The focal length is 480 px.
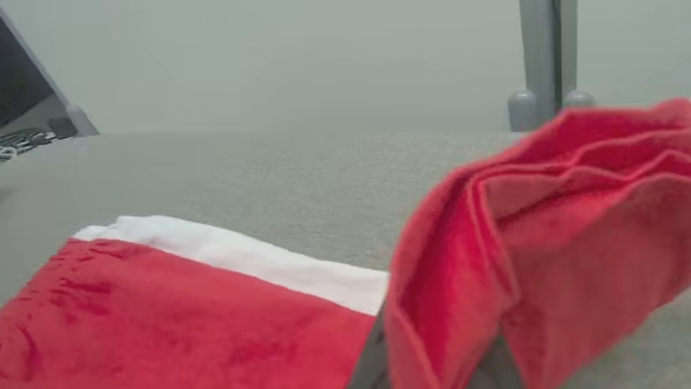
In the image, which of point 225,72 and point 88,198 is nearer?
point 88,198

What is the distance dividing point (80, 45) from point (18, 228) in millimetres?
695

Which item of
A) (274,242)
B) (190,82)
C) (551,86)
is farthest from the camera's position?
(190,82)

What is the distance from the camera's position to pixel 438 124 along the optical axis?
0.702 metres

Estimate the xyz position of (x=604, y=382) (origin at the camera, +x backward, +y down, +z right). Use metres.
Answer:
(-0.151, 0.066, 0.091)

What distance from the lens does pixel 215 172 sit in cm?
38.7

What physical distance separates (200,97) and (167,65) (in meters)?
0.074

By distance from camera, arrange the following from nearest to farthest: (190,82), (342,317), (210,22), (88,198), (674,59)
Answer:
1. (342,317)
2. (88,198)
3. (674,59)
4. (210,22)
5. (190,82)

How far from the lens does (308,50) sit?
737 mm

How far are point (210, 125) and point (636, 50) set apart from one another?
0.734m

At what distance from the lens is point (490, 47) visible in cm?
59.5

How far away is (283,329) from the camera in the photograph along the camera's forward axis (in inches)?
7.54

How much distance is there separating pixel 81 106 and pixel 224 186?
87.6 cm

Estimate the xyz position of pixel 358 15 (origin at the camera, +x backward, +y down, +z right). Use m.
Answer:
(-0.660, -0.240, 0.020)

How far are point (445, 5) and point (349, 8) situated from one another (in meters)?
0.137

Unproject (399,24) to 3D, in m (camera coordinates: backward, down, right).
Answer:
(-0.637, -0.224, 0.072)

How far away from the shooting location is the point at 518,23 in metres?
0.560

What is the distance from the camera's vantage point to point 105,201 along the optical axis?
39.5 cm

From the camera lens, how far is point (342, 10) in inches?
26.25

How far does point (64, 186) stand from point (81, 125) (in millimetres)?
713

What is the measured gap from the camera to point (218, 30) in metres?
0.798

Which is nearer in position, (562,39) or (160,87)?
(562,39)

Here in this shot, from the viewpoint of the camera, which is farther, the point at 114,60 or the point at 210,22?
the point at 114,60
